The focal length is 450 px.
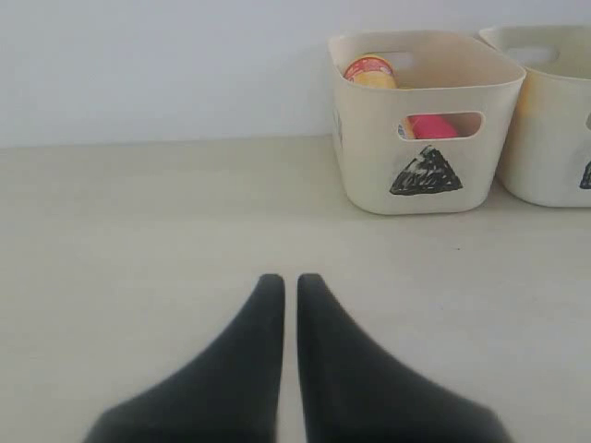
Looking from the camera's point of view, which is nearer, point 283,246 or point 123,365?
point 123,365

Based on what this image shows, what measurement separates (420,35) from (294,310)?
58.5cm

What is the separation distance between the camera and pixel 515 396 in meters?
0.30

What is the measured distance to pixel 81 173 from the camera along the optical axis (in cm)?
60.5

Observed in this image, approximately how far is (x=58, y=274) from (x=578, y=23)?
0.69m

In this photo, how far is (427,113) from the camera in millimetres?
406

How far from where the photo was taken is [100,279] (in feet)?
1.38

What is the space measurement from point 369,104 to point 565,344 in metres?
0.24

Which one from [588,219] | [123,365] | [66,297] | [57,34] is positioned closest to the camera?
[123,365]

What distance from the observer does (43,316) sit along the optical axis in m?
0.38

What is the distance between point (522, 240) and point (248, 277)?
26.6cm

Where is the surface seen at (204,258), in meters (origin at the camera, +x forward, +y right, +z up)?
(0.439, -0.086, -0.056)

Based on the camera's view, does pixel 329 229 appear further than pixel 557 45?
No

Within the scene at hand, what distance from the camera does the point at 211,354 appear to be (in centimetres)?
7.5

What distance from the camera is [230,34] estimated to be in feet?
1.98

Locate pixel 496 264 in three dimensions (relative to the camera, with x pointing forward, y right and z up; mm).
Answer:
(417, 185, -58)

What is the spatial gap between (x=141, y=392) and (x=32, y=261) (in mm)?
211

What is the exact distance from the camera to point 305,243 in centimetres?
45.5

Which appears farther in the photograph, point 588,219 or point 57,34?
point 57,34

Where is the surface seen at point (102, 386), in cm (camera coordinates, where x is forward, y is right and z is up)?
(32.2, -13.4, -13.0)

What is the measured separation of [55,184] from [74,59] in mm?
170

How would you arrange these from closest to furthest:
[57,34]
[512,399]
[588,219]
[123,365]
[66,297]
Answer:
1. [512,399]
2. [123,365]
3. [66,297]
4. [588,219]
5. [57,34]

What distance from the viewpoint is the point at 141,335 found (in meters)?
0.36
